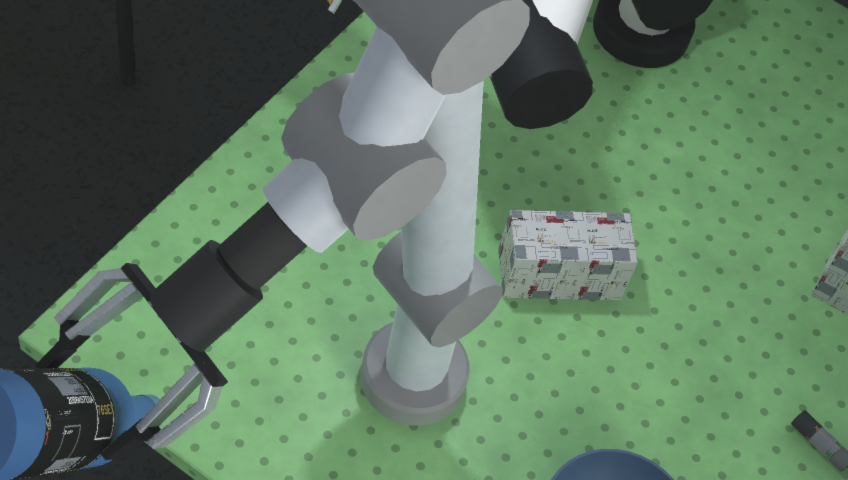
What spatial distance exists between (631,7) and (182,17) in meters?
1.215

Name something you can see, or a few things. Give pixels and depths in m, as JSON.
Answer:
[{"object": "bottle", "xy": [62, 418], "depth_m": 1.020}]

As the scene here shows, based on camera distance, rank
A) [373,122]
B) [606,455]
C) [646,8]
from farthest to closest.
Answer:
1. [646,8]
2. [606,455]
3. [373,122]

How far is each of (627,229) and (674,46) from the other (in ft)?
1.037

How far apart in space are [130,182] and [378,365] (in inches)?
45.85

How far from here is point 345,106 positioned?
3.409 ft

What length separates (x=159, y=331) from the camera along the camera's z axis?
5.006 ft

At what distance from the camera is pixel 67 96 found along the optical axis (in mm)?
2627

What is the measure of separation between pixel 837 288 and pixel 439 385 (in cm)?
46.1

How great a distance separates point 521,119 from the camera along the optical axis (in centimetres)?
148.6

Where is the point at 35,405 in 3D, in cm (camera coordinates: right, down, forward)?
(-25.7, 11.0, 98.8)

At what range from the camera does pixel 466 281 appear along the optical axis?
1327 millimetres

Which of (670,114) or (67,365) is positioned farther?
(670,114)

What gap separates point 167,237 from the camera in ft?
5.212

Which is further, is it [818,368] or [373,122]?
[818,368]

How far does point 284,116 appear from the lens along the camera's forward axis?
5.565 feet

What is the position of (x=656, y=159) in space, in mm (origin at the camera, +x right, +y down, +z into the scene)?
(269, -93, 1729)

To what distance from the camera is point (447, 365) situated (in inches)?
58.08
